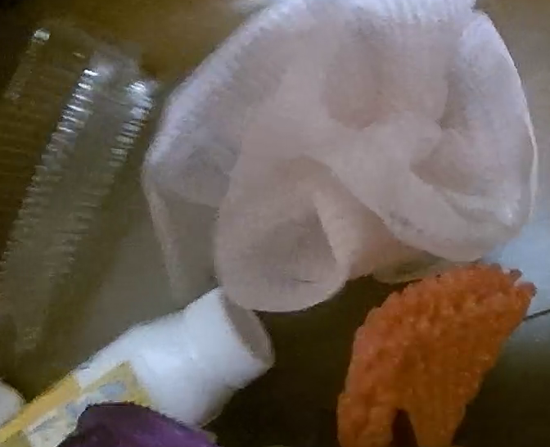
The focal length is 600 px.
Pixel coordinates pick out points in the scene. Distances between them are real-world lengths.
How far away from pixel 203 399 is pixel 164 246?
79 mm

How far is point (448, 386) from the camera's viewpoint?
0.447 feet

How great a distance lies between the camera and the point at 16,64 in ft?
1.006

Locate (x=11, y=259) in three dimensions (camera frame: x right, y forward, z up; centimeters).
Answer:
(-14.0, 30.2, -1.6)

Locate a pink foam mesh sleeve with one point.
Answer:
(361,152)

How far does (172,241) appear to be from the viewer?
0.275 metres

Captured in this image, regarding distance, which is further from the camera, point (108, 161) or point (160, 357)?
point (108, 161)

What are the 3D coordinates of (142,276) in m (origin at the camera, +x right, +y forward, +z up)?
(-0.063, 0.285, -0.024)

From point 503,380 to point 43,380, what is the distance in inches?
9.02

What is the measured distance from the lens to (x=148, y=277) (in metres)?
0.285

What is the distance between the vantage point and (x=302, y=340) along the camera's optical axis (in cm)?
26.5

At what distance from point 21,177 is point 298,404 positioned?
184mm

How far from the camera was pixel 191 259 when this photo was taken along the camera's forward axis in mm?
274

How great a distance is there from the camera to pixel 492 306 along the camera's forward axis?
0.143 metres

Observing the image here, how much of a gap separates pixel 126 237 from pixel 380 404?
0.637 ft

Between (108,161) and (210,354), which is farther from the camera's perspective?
(108,161)

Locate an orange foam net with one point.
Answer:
(426, 357)

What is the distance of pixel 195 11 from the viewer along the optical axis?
0.281 m

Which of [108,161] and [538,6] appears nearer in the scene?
[538,6]
